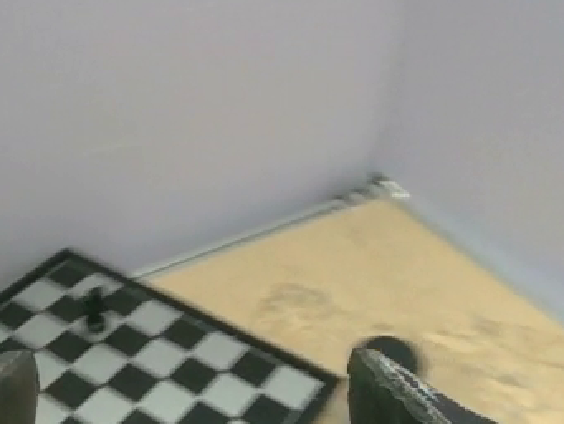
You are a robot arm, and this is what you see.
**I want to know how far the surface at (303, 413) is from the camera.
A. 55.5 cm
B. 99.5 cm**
A.

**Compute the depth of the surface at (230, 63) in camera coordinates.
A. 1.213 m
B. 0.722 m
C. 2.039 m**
B.

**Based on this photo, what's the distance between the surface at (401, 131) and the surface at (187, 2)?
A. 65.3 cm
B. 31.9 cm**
B.

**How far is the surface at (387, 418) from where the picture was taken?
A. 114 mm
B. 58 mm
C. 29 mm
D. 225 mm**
A.

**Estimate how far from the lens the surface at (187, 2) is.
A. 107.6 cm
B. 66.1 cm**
B.

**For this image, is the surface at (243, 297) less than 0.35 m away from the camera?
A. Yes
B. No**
B.

